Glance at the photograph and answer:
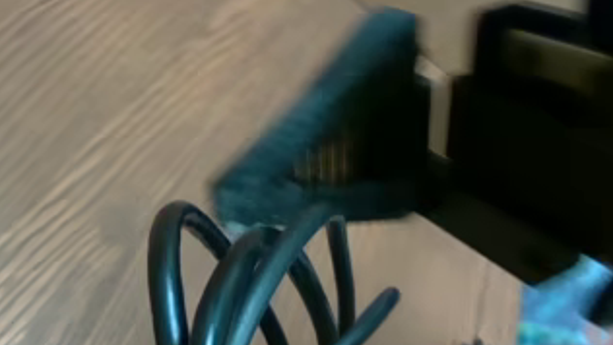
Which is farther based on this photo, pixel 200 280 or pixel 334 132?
pixel 200 280

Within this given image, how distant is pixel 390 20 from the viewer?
7.46 inches

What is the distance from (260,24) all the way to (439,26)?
0.256m

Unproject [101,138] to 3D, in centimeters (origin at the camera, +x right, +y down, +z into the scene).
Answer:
(-16.4, -2.8, 49.0)

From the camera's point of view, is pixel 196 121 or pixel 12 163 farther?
pixel 196 121

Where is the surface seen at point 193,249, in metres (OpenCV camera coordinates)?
(-0.088, 0.058, 0.474)

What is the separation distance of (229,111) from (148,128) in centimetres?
9.6

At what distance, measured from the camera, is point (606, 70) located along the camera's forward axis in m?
0.161

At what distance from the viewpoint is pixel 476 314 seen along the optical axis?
626 mm

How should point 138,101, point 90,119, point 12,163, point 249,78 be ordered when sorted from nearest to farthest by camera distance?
point 12,163, point 90,119, point 138,101, point 249,78

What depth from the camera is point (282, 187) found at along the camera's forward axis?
0.575 ft

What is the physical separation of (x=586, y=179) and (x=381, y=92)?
0.057 metres

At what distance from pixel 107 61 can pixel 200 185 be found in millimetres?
140

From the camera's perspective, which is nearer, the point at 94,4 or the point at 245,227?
the point at 245,227

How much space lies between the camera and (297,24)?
0.754m

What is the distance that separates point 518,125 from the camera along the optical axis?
187mm

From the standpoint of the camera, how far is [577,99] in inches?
6.77

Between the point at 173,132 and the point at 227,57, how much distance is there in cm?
13.8

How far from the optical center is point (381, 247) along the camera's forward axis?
60.6cm

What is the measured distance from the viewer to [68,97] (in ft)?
1.622

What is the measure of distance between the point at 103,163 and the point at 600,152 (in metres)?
0.385

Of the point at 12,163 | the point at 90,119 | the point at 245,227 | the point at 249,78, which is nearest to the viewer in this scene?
the point at 245,227

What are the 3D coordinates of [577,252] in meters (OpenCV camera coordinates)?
(0.069, 0.022, 0.176)
